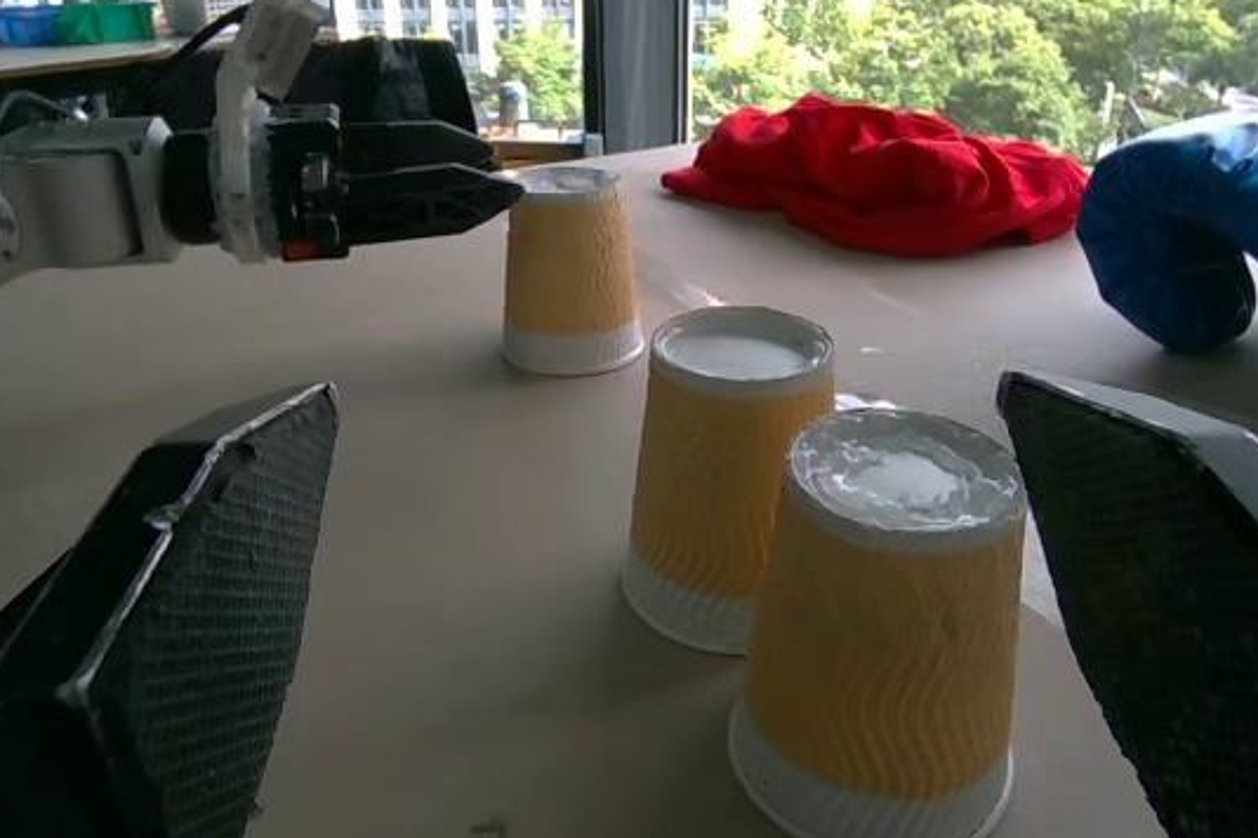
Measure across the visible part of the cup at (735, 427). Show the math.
Physical size ~ 10.3 cm
Edges: (706, 651), (751, 306)
Size in the image = sqrt((751 - 706)**2 + (651 - 306)**2) = 348 px
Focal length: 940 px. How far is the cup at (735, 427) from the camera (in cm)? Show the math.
Depth = focal length * physical size / size in the image = 940 * 10.3 / 348 = 27.8 cm
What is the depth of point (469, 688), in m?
0.26
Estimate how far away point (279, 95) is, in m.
0.37
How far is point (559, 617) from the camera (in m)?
0.28
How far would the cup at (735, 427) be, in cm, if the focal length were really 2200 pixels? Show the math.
Depth = focal length * physical size / size in the image = 2200 * 10.3 / 348 = 65.1 cm
